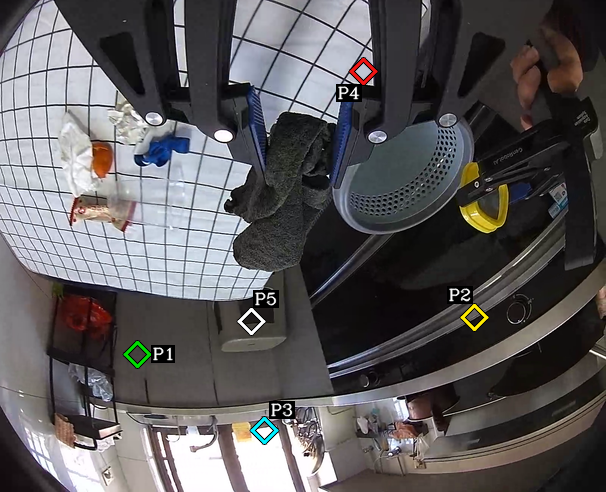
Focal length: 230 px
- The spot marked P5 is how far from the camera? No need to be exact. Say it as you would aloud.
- Ninety-one centimetres.
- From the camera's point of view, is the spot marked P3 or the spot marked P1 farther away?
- The spot marked P3.
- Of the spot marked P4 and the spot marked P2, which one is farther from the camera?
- The spot marked P2.
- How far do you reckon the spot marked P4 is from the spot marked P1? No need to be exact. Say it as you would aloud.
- One hundred thirty-one centimetres.
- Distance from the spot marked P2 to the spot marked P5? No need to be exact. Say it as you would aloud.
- Eighty-two centimetres.
